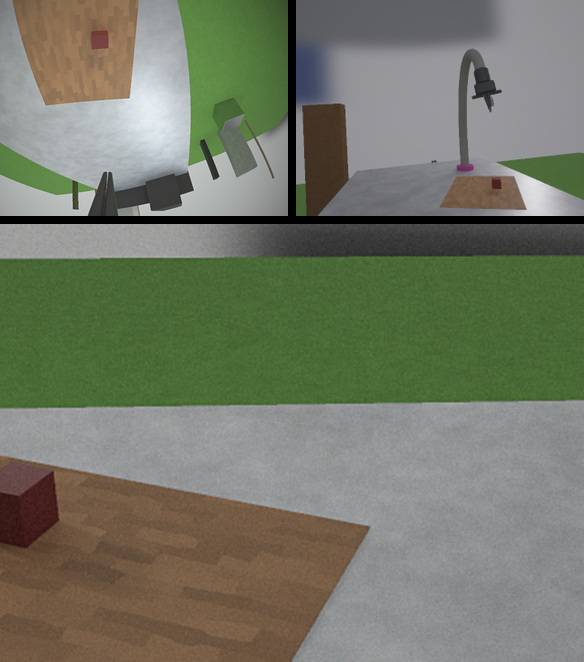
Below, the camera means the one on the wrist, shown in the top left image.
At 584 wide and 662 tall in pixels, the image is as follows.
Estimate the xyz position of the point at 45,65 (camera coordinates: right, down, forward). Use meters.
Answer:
(-0.229, -0.109, 0.293)

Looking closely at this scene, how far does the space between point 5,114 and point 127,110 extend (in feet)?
1.40

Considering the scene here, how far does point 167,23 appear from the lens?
0.30 metres

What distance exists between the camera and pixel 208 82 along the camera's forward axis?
181.4cm

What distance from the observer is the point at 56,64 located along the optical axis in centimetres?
30.2

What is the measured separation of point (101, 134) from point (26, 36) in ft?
1.39

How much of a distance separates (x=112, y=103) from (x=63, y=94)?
0.482 ft

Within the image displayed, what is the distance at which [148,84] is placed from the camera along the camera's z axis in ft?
1.39

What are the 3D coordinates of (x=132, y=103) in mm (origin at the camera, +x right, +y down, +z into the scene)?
(-34, -14, 462)

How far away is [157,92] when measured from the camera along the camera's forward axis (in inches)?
17.75

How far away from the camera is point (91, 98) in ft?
1.33

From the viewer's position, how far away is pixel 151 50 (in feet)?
1.13

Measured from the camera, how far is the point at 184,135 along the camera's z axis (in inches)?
27.33

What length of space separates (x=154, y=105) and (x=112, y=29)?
0.915 ft

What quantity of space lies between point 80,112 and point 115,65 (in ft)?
0.64

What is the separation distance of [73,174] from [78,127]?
49.7 centimetres

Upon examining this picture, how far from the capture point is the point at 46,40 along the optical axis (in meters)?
0.25

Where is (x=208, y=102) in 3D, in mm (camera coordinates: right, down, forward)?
(987, -96, 2127)
